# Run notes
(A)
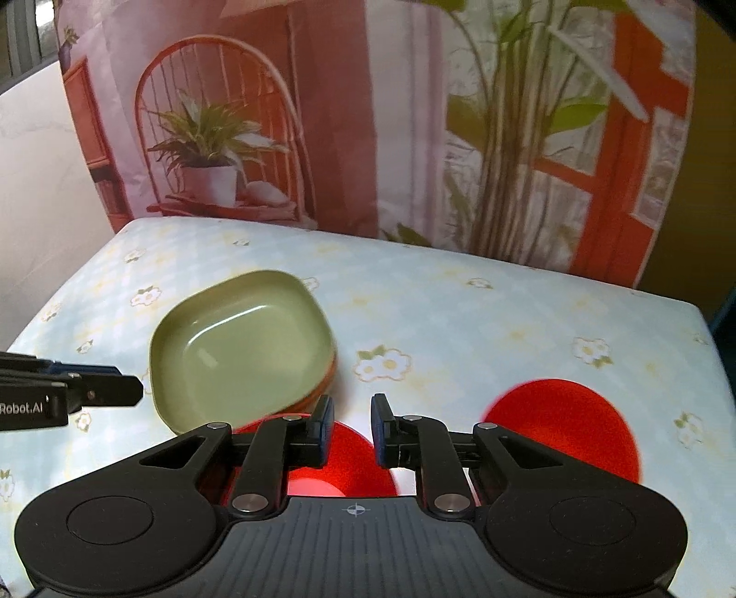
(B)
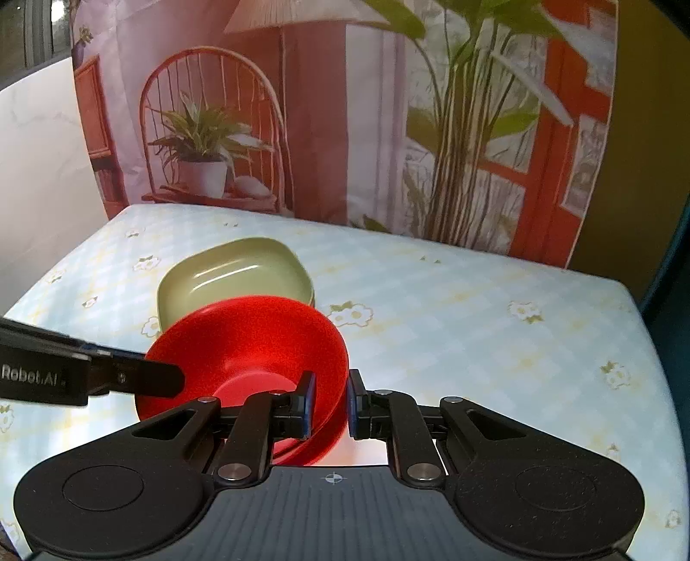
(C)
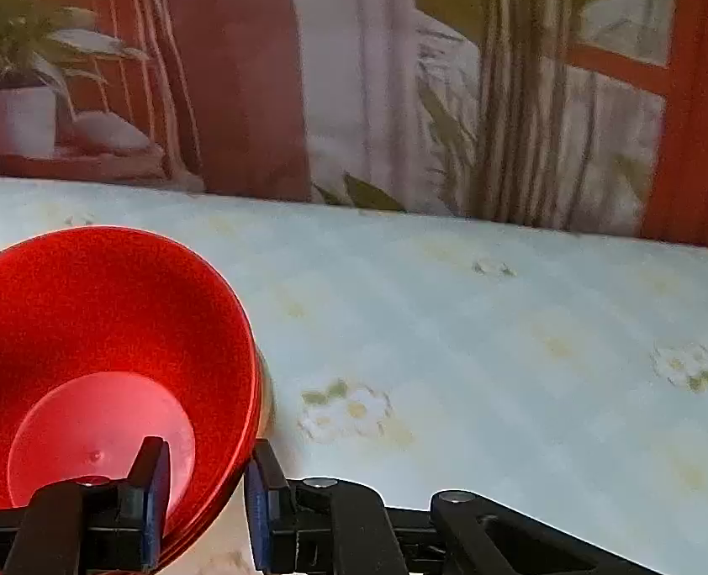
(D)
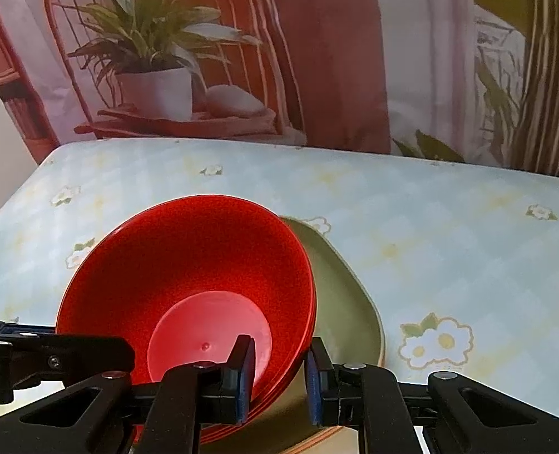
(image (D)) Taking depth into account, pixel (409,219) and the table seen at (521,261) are 9.5 centimeters apart.
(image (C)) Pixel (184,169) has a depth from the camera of 58.9 centimeters.
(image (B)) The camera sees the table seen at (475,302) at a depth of 34.2 centimeters.
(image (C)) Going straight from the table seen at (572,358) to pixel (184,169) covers 40.8 centimeters.
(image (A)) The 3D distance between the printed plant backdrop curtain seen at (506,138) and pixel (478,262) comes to 15.7 centimeters.
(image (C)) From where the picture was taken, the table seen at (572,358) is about 34.4 centimeters away.
